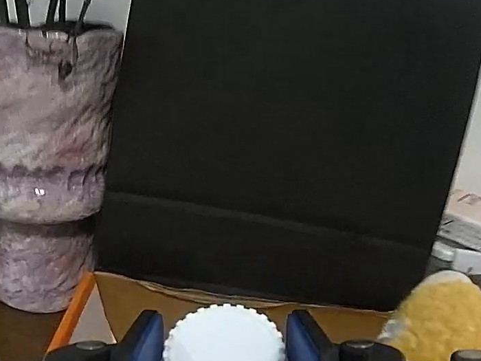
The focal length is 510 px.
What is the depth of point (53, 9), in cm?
32.3
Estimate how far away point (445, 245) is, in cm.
38.7
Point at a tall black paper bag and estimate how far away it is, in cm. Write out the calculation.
Location: (295, 93)
Edges: (116, 92), (458, 156)
Size in pixels = sqrt((458 - 116)^2 + (156 - 92)^2) = 348 px
Real size: about 24.8 cm
Distance from the camera = focal length * real size / size in pixels = 510 * 24.8 / 348 = 36.3 cm
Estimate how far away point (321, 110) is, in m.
0.347
